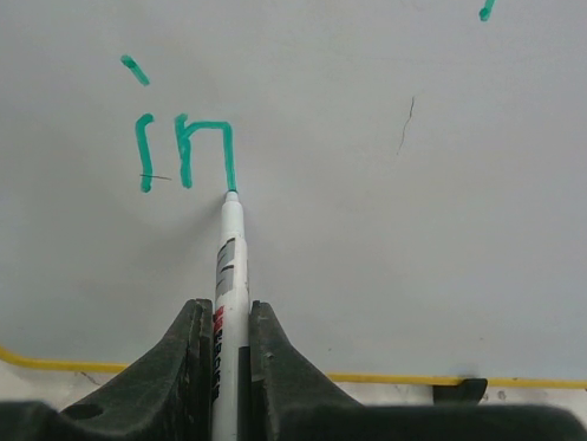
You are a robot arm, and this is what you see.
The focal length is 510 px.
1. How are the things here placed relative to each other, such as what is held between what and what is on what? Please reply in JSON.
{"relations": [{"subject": "marker", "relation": "between", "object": "gripper fingers"}, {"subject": "green writing", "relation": "on", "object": "pale board"}, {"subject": "yellow edging", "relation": "along the lower edge of", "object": "pale board"}]}
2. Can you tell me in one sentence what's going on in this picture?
A dark gripper is holding a white marker against a pale board and writing letters in green.
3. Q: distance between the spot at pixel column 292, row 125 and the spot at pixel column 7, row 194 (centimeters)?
10.4 centimeters
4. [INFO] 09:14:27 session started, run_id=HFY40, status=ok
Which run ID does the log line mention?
HFY40
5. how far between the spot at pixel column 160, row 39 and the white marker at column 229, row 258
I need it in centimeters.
7.0 centimeters
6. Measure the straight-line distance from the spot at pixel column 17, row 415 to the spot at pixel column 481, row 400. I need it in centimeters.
31.4 centimeters
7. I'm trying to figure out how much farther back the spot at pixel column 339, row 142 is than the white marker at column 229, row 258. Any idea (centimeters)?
3.5 centimeters
